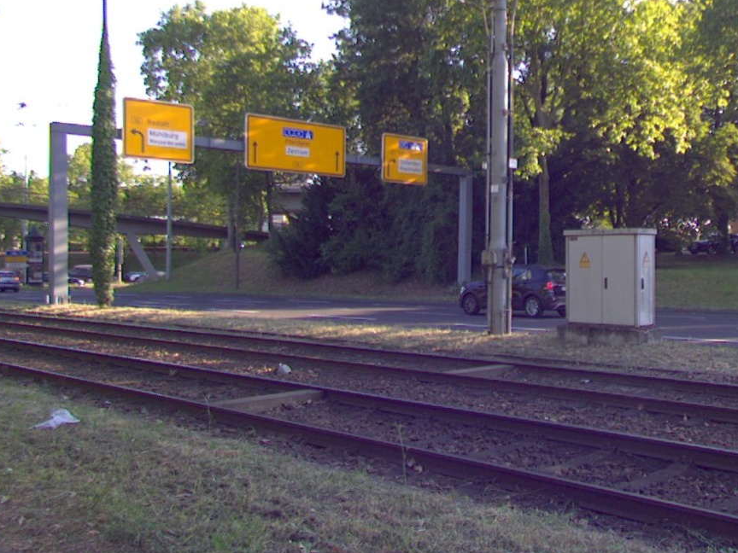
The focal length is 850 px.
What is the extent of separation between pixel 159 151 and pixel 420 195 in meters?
19.2

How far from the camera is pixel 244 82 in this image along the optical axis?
5370cm

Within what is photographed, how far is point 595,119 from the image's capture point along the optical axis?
39203 mm

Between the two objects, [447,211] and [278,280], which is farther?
[278,280]

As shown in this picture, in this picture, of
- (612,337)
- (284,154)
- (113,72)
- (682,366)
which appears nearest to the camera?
(682,366)

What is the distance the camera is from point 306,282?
51600 mm

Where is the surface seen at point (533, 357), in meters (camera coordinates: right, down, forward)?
(2.48, 1.19, 12.66)

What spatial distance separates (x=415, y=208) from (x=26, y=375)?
3524cm

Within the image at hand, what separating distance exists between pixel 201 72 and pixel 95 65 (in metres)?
39.4

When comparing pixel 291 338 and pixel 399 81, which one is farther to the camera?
pixel 399 81

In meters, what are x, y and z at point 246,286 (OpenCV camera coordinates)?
(-7.56, 0.57, 55.51)

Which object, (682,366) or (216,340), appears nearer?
(682,366)

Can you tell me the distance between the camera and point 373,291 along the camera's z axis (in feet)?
150

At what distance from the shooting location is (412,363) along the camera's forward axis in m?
13.3

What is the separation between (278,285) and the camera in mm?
53148

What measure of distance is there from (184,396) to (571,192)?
117 feet

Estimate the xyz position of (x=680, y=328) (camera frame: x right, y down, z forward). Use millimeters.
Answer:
(7687, 1276, 20324)

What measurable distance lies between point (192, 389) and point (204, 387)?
5.8 inches

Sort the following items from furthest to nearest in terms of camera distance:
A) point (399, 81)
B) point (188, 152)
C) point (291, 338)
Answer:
point (399, 81)
point (188, 152)
point (291, 338)

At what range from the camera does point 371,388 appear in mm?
10643

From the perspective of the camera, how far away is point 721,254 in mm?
53261

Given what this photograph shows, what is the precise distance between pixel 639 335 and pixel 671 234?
98.6ft

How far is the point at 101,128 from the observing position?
26009 mm
